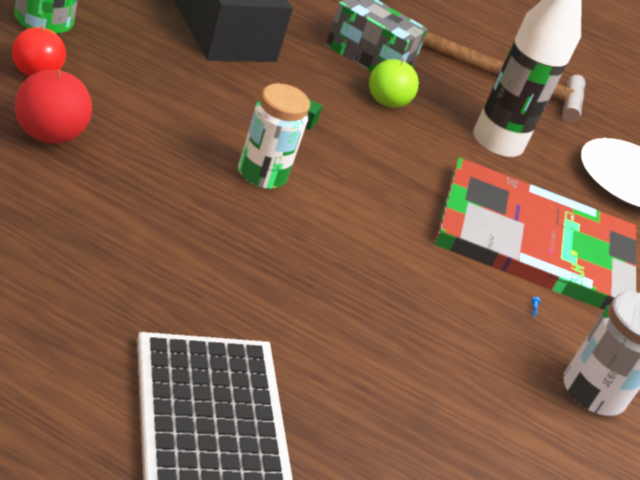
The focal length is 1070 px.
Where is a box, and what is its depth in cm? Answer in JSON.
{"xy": [374, 34], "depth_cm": 152.0}
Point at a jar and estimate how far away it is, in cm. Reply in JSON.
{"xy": [274, 136], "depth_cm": 121.9}
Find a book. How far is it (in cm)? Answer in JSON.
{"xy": [537, 235], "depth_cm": 132.1}
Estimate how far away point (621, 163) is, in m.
1.549
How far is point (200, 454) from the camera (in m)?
0.936
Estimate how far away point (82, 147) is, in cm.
123.6
